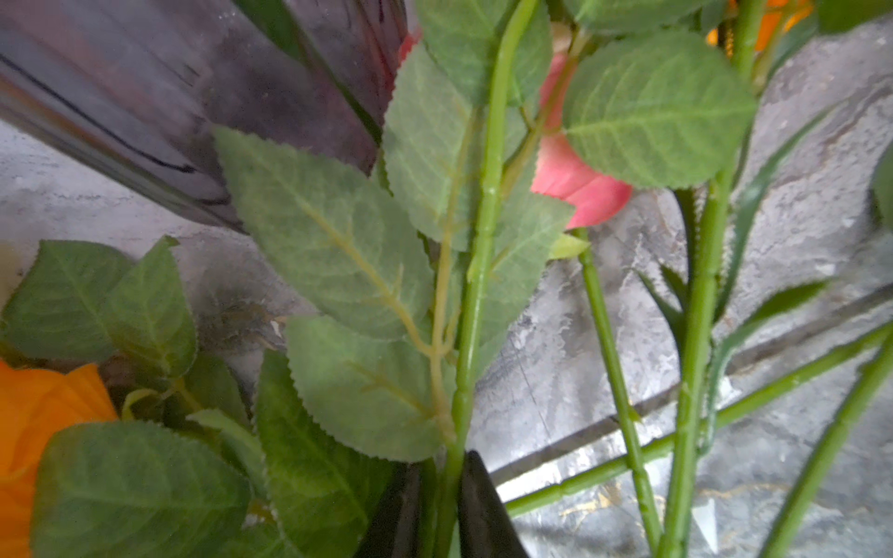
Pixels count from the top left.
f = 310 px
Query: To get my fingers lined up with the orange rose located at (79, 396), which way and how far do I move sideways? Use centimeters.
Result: left: 11.5
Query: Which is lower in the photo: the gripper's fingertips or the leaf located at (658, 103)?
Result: the gripper's fingertips
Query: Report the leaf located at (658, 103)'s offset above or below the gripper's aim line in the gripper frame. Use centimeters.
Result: up: 9.1
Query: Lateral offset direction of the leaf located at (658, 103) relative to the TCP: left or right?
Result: right
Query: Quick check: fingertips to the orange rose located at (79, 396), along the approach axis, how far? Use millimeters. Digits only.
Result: 12
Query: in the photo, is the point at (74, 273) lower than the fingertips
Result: no
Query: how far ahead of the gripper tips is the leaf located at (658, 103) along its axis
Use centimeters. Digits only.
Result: 1.9
